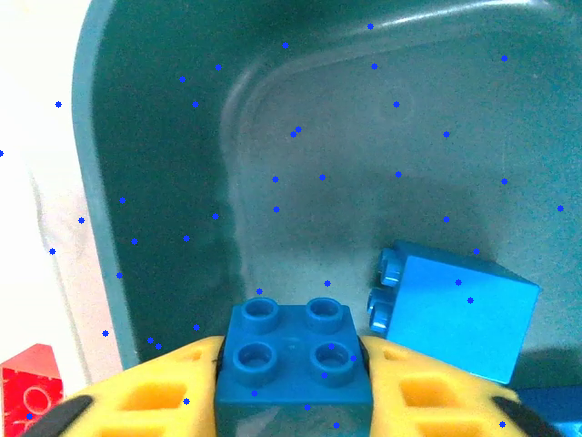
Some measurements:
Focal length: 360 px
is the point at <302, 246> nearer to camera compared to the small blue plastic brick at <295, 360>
nope

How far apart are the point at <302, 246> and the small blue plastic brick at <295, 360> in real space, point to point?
6.8 centimeters

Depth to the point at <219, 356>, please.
8.1 centimeters

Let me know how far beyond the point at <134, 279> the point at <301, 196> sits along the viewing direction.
4.9 centimeters

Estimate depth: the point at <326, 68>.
13.0 centimeters

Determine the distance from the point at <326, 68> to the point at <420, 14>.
3.5 centimeters

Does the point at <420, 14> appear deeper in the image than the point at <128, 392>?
yep

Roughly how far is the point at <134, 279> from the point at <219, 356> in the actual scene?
3.1 centimeters

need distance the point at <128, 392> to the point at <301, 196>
9.2 centimeters

